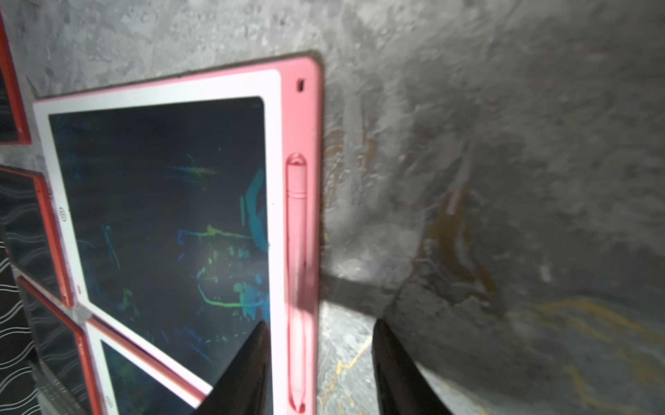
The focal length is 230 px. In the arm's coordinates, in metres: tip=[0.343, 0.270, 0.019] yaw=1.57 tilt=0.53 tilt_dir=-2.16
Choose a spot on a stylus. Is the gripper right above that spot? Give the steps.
Stylus: pixel (296, 165)
Spot straight below the gripper: (333, 323)
Error right in the image ≈ -0.014 m
Error up in the image ≈ 0.065 m
Image right, in the arm's axes = (cos(yaw), sin(yaw)) = (cos(1.57), sin(1.57)) = (0.001, 1.000)
Image up, in the arm's axes = (-sin(yaw), cos(yaw)) = (-1.000, 0.001)
Move = error right × image right + error up × image up = -0.014 × (0.001, 1.000) + 0.065 × (-1.000, 0.001) = (-0.065, -0.014) m
New position = tip + move = (0.343, 0.270) + (-0.065, -0.014) = (0.278, 0.256) m
Length of the move = √((-0.065)² + (-0.014)²) = 0.066 m
Lined up (within 0.02 m)? 0.066 ≥ 0.02, so no
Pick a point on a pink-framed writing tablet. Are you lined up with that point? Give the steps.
Pink-framed writing tablet: pixel (174, 159)
Spot straight below the gripper: (333, 323)
Error right in the image ≈ -0.092 m
Error up in the image ≈ 0.066 m
Image right, in the arm's axes = (cos(yaw), sin(yaw)) = (cos(1.57), sin(1.57)) = (0.001, 1.000)
Image up, in the arm's axes = (-sin(yaw), cos(yaw)) = (-1.000, 0.001)
Move = error right × image right + error up × image up = -0.092 × (0.001, 1.000) + 0.066 × (-1.000, 0.001) = (-0.066, -0.092) m
New position = tip + move = (0.343, 0.270) + (-0.066, -0.092) = (0.277, 0.178) m
Length of the move = √((-0.066)² + (-0.092)²) = 0.113 m
Lined up (within 0.02 m)? 0.113 ≥ 0.02, so no
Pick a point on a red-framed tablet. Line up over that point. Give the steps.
Red-framed tablet: pixel (59, 336)
Spot straight below the gripper: (333, 323)
Error right in the image ≈ -0.406 m
Error up in the image ≈ -0.156 m
Image right, in the arm's axes = (cos(yaw), sin(yaw)) = (cos(1.57), sin(1.57)) = (0.001, 1.000)
Image up, in the arm's axes = (-sin(yaw), cos(yaw)) = (-1.000, 0.001)
Move = error right × image right + error up × image up = -0.406 × (0.001, 1.000) + (-0.156) × (-1.000, 0.001) = (0.156, -0.406) m
New position = tip + move = (0.343, 0.270) + (0.156, -0.406) = (0.499, -0.136) m
Length of the move = √(0.156² + (-0.406)²) = 0.435 m
Lined up before the move (within 0.02 m)? 0.435 ≥ 0.02, so no
